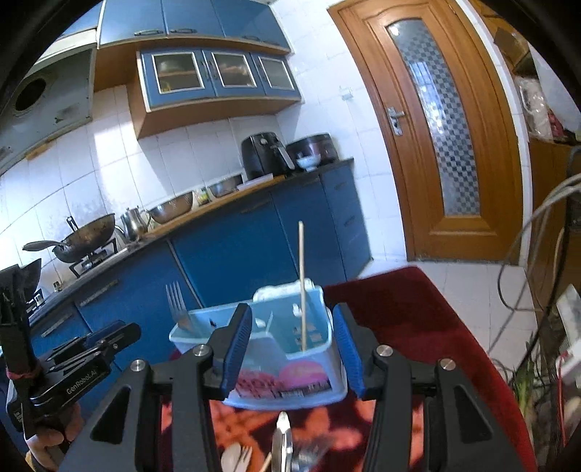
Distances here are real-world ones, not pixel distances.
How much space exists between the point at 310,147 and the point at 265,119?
1.829 ft

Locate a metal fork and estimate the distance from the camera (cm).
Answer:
[178, 305], 26.5 cm

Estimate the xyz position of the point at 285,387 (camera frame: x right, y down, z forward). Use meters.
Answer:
(-0.007, 0.156, 0.225)

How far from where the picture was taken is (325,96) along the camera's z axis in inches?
50.19

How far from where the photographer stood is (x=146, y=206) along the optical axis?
98.3 cm

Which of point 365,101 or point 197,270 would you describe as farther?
point 365,101

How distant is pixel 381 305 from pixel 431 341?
0.130m

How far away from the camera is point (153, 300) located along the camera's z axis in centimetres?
59.3

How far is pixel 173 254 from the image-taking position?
65.0 centimetres

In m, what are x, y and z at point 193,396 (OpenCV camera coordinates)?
(-0.030, 0.044, 0.053)

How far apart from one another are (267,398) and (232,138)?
4.933 feet

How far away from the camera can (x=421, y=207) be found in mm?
1255

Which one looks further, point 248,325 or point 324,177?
point 324,177

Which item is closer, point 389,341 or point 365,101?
point 389,341

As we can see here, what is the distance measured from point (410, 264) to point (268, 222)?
1109 millimetres

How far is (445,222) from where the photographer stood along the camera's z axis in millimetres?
1180

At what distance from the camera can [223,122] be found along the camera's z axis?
1.273m

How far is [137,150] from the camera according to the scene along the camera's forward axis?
904mm
